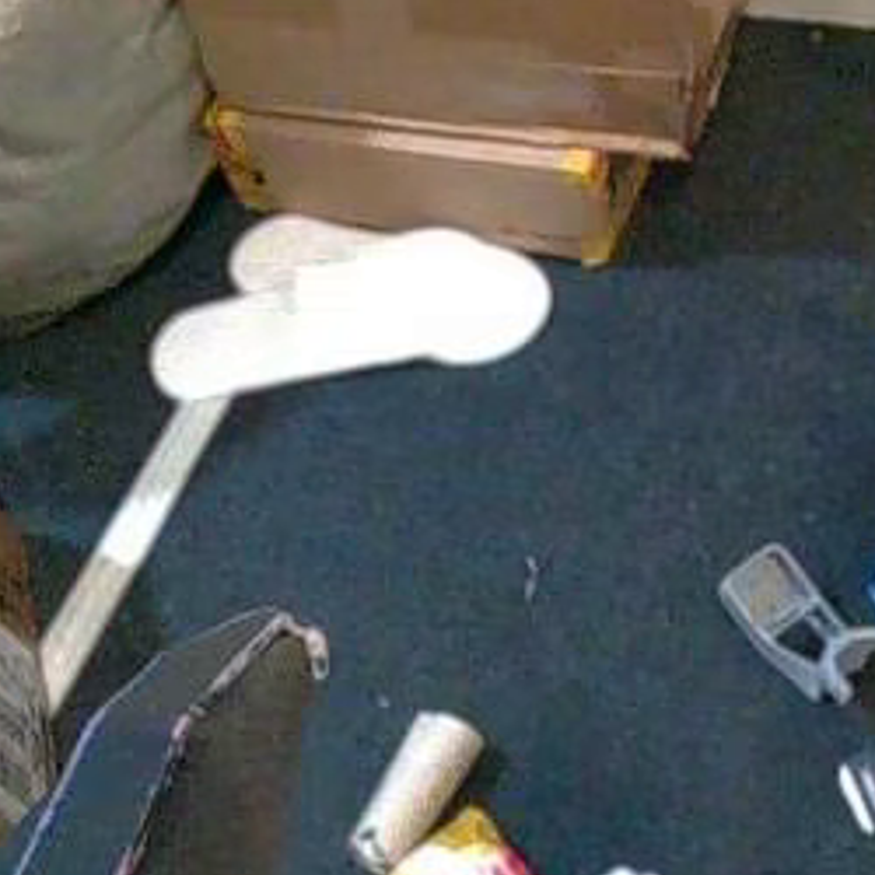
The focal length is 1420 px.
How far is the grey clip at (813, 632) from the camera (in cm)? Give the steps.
Physical size ≈ 5.3 cm
Edges: (780, 675), (834, 606)
Size in pixels = √((834 − 780)² + (675 − 606)²) = 88 px
Depth = focal length × physical size / size in pixels = 1420 × 5.3 / 88 = 85.5 cm
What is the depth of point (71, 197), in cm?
97.4
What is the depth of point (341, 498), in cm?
97.1
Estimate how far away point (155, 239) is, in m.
1.061
